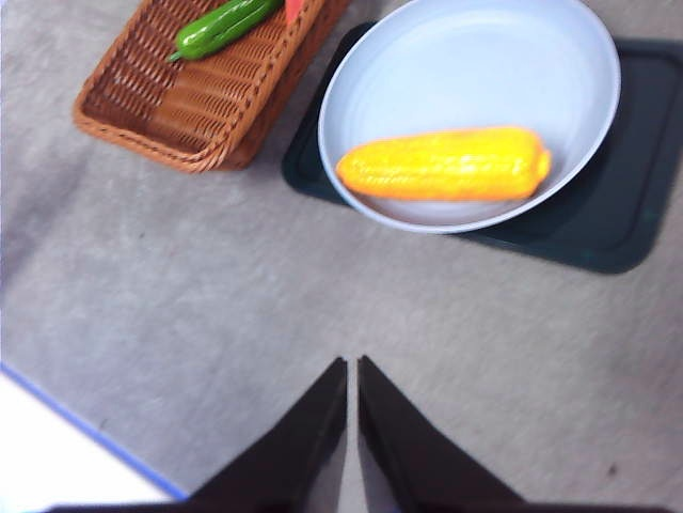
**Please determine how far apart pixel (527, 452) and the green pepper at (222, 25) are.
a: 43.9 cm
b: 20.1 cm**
a

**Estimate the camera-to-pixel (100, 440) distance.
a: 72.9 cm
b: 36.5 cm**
b

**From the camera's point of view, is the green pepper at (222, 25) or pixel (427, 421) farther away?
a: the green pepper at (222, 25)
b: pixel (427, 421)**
a

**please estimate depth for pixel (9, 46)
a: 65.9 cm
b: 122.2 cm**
a

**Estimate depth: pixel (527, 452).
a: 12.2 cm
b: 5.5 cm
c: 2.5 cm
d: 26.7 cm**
d

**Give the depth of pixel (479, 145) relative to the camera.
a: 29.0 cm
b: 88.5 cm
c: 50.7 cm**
a

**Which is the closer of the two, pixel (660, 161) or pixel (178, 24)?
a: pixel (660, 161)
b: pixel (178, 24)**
a

